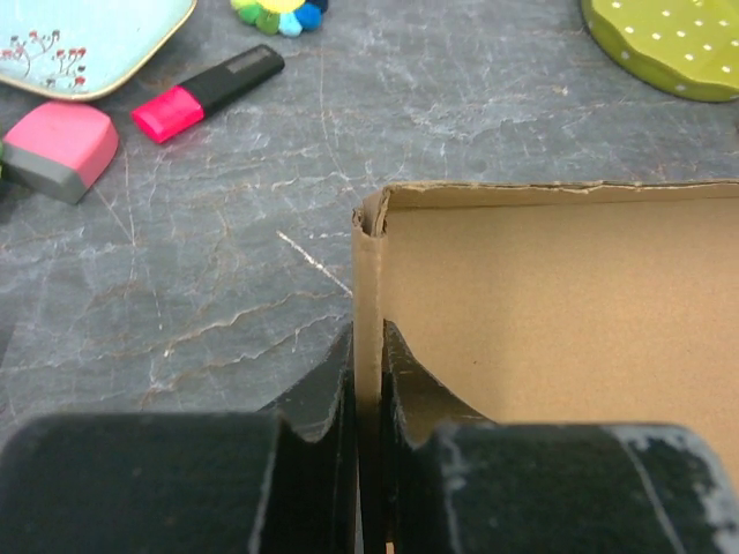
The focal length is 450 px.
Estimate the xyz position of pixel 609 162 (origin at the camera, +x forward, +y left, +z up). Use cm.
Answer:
(32.9, -17.0, 8.5)

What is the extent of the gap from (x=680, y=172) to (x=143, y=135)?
0.375 metres

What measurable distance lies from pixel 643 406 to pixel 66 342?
0.252 m

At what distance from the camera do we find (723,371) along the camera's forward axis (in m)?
0.172

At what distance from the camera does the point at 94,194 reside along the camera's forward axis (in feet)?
0.819

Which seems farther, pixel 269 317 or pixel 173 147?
pixel 173 147

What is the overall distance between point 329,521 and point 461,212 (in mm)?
120

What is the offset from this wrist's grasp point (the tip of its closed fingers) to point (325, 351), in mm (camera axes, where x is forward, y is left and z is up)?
(83, 24, -19)

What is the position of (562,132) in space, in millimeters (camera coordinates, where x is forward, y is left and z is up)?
(335, -139, 109)

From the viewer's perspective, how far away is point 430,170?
11.69 inches

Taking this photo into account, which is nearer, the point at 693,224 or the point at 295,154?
the point at 693,224

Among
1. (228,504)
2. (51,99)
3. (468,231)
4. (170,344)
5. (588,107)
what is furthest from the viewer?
(588,107)

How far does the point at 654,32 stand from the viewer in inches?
15.73

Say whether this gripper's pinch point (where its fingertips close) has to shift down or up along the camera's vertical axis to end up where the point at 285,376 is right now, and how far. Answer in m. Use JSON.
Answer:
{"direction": "down", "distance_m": 0.030}

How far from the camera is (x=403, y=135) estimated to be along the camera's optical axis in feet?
1.007

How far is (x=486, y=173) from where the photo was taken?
304mm

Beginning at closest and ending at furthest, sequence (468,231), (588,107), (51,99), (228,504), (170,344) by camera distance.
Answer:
(228,504) → (468,231) → (170,344) → (51,99) → (588,107)

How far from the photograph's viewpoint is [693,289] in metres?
0.171

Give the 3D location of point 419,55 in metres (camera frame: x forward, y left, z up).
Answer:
(0.346, -0.034, 0.171)

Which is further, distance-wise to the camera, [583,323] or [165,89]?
[165,89]

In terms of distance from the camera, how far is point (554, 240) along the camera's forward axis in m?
0.165

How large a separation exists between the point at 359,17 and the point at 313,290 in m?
0.240

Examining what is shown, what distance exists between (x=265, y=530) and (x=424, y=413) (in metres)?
0.051

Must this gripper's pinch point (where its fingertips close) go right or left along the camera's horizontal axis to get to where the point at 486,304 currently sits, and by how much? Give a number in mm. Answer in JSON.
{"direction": "right", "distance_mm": 41}

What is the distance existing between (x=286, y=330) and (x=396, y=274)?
9.7 cm

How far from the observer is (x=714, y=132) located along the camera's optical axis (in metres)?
0.365

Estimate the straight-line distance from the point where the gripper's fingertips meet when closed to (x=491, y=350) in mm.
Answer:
45
